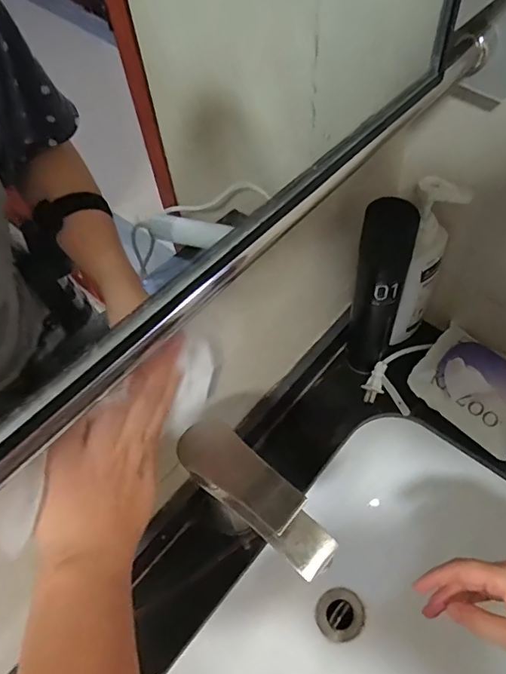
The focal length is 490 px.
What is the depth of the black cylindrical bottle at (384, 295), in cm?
54.4
